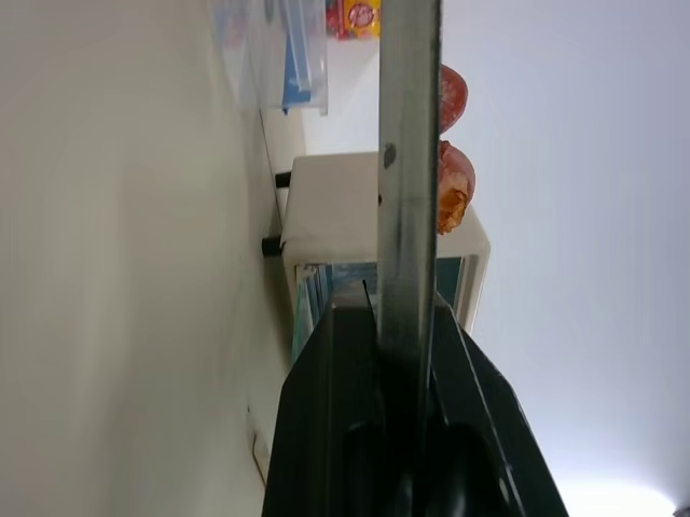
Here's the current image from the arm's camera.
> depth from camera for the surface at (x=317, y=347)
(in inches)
2.7
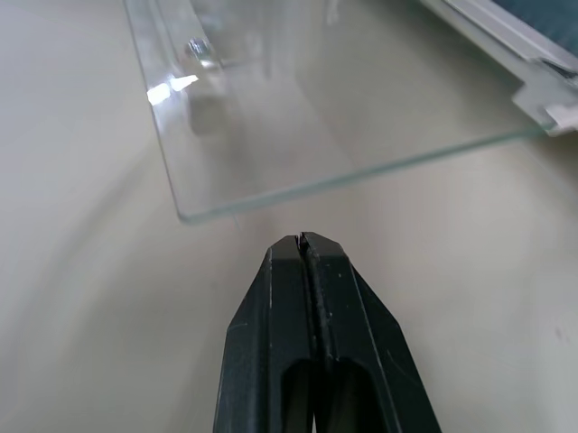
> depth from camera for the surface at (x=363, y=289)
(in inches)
2.7
